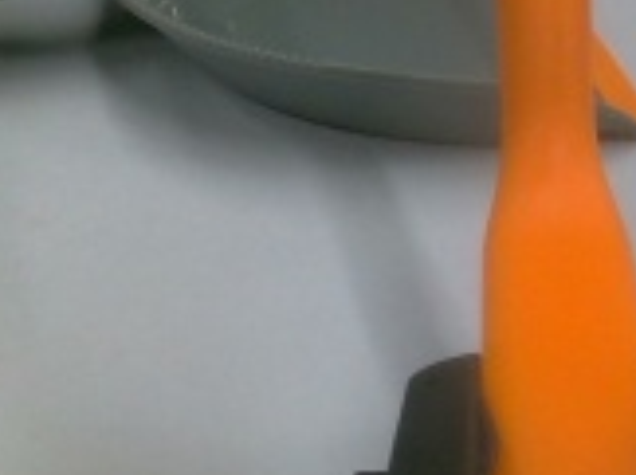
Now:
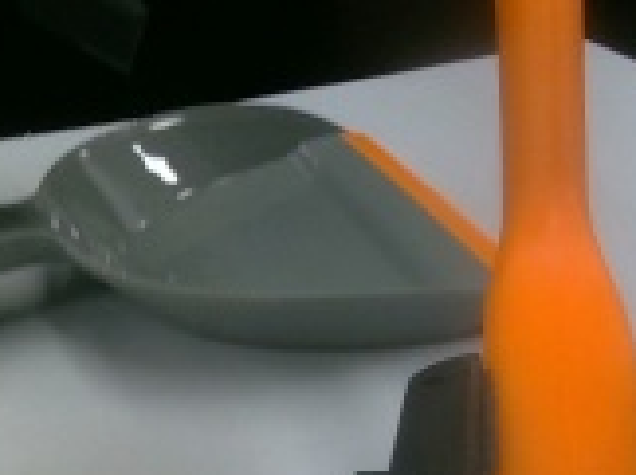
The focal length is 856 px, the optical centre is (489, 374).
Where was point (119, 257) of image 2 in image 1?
out of view
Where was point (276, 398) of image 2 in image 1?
[318, 187]
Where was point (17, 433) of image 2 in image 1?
[41, 181]
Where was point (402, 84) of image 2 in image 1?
out of view
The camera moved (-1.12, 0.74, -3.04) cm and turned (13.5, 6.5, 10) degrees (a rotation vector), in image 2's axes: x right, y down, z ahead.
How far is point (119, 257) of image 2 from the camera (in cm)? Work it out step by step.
In image 1: out of view, so can't triangulate
Depth by eye ≈ 30.3 cm
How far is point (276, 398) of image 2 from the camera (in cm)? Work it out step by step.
In image 1: (318, 187)
Lens distortion: small
With the camera's turn undone = (318, 187) rotated by (-13.5, -6.5, -10) degrees = (206, 430)
Parallax in x = 206 − 276 = -70 px
Pixels from centre = 206 − 489 = -283 px
Depth = (focal length × move right − pixels from centre × move ahead) / parallax = (856 × (-1.12) − (-283) × (-3.04)) / (-70) = (-958.72 − 860.32) / (-70) = -1819.04 / (-70) = 26.0 cm
